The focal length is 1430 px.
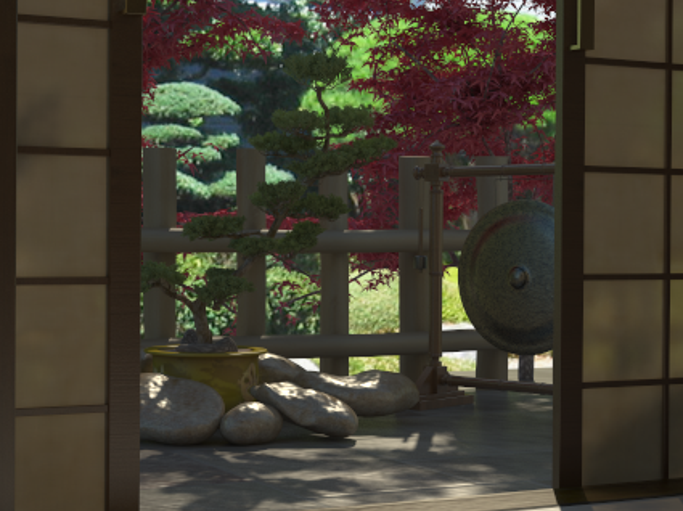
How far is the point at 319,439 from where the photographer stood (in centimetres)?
472

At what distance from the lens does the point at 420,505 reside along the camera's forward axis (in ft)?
10.0

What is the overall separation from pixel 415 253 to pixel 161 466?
2.33 m

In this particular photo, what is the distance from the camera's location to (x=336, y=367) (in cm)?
598

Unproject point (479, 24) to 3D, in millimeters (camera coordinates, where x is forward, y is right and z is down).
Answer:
(7377, 704, -1182)

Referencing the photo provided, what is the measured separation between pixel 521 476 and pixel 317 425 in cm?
82

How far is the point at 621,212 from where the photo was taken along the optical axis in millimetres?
3396

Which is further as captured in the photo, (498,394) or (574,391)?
(498,394)

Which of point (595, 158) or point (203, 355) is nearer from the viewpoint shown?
point (595, 158)

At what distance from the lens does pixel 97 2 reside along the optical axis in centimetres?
274

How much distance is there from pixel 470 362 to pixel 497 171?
15.2ft

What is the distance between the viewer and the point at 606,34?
133 inches

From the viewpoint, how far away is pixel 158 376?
15.6 ft

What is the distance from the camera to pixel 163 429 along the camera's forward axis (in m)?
4.49

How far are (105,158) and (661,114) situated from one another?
1.41 meters

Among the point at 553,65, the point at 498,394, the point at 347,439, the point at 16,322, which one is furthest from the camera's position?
the point at 553,65

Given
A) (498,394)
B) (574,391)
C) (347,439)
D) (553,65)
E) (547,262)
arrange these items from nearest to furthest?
(574,391)
(347,439)
(547,262)
(498,394)
(553,65)

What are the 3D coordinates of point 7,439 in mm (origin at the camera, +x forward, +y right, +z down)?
(2460, -585, 322)

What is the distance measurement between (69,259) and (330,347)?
3189mm

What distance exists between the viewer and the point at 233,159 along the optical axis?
9584 millimetres

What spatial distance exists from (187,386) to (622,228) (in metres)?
1.81

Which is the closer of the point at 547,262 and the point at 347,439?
the point at 347,439

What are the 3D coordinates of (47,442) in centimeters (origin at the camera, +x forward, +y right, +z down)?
(271, -57, 36)
